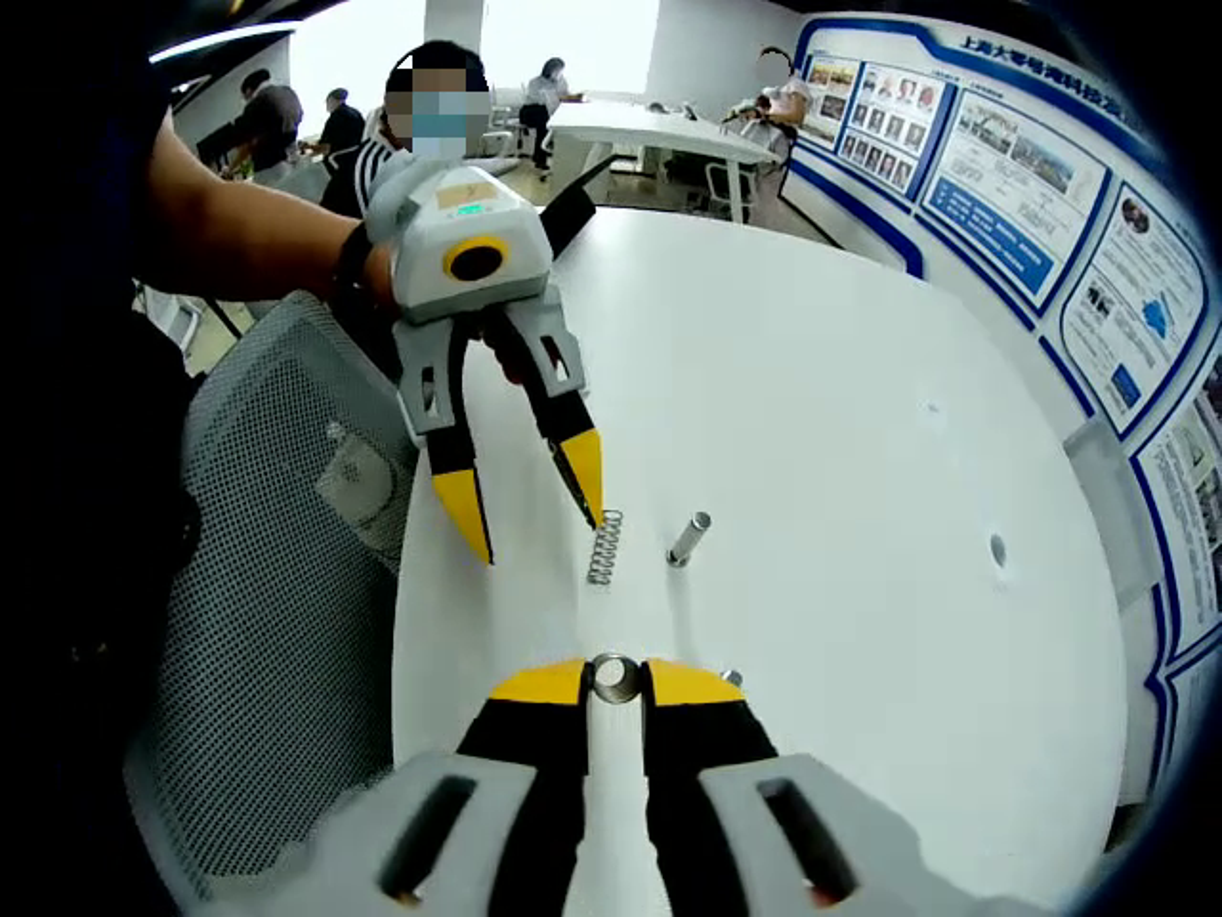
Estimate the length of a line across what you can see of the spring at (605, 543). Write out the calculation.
Physical size: about 5.1 cm
Edges: (598, 583), (612, 511)
Size in the image = sqrt((612 - 598)^2 + (583 - 511)^2) = 73 px
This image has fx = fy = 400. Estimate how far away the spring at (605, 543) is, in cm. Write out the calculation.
Distance = focal length * physical size / size in the image = 400 * 5.1 / 73 = 27.9 cm
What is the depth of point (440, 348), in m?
0.178
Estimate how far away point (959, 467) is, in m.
0.364
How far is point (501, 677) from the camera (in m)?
0.215
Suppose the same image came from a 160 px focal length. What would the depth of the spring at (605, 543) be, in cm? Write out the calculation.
Distance = focal length * physical size / size in the image = 160 * 5.1 / 73 = 11.2 cm
